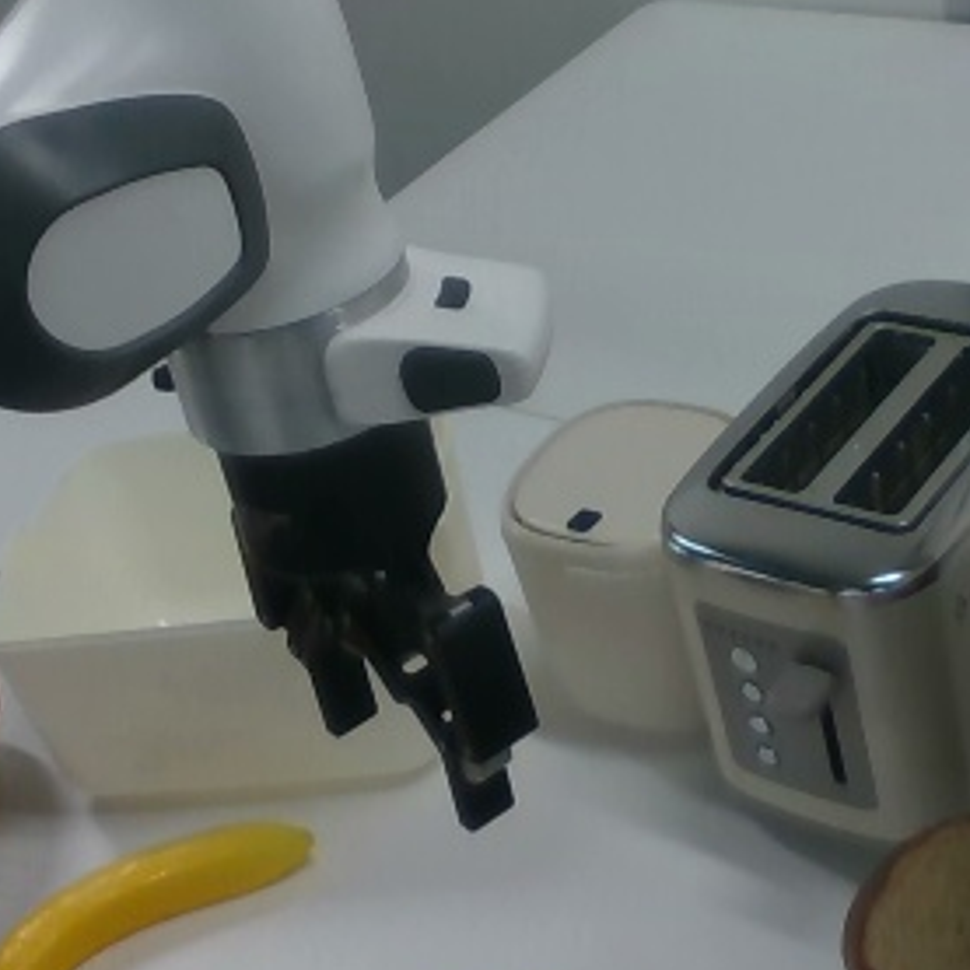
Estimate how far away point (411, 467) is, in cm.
73.3
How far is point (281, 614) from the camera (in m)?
0.838
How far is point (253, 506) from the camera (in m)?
0.731
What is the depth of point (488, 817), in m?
0.774
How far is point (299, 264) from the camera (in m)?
0.676
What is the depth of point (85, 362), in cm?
61.2
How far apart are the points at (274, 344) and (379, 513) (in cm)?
7.8
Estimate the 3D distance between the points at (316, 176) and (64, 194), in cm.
9.6
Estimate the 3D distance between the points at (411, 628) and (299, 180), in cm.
17.3
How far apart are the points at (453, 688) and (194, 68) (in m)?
0.232
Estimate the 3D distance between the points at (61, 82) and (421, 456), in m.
0.193
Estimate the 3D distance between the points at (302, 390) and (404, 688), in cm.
12.6
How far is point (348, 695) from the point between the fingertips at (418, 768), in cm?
4.6
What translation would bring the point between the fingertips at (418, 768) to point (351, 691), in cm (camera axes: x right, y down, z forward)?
-2.9, -2.6, 2.5
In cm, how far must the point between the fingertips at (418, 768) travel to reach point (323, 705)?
4.8
